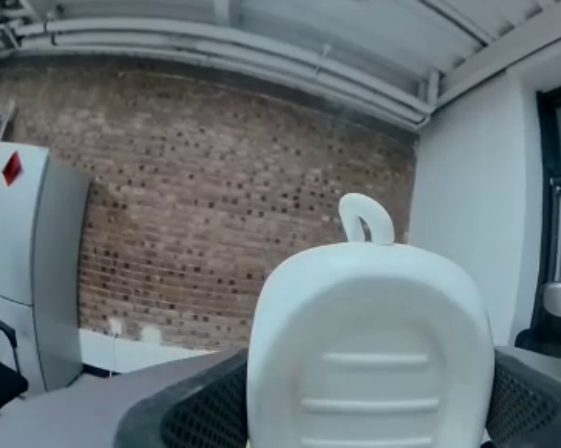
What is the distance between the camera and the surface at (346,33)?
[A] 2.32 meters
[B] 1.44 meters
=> [B] 1.44 meters
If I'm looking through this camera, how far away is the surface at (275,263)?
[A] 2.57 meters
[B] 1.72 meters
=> [B] 1.72 meters
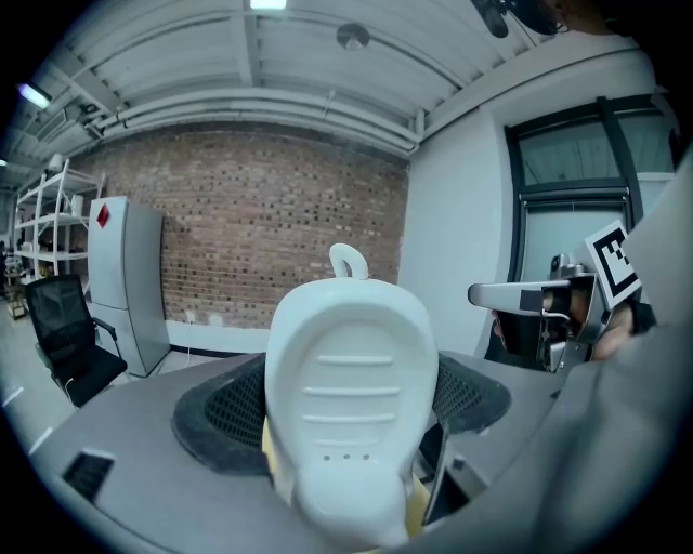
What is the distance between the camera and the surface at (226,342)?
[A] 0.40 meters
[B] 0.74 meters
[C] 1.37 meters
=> [C] 1.37 meters
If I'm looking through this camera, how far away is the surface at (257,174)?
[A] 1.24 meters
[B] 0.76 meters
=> [A] 1.24 meters
